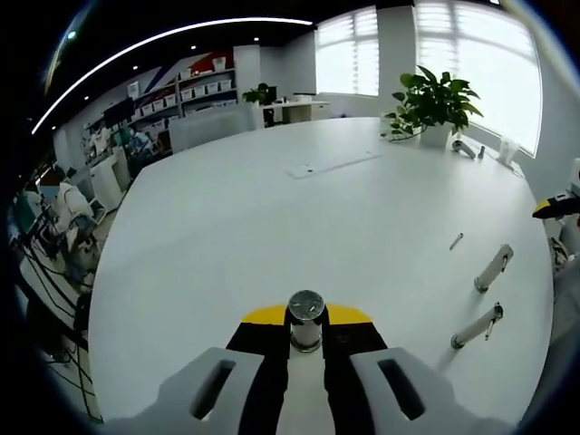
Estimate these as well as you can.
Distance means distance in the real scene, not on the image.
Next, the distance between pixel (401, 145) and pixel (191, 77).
4.753 metres

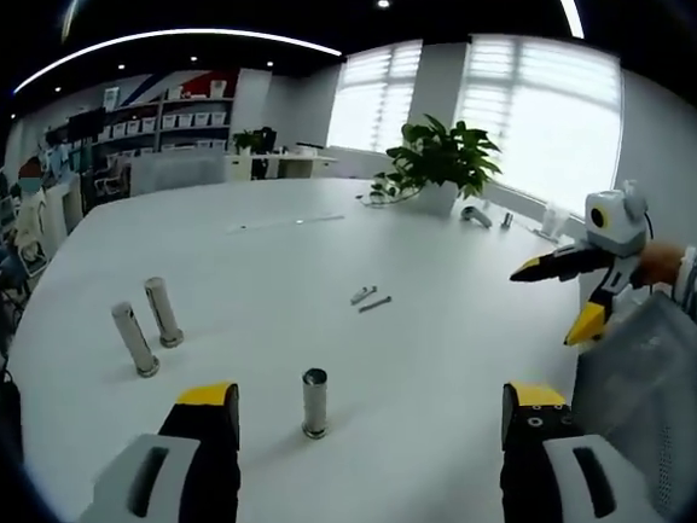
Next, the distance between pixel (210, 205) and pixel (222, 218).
0.131 metres

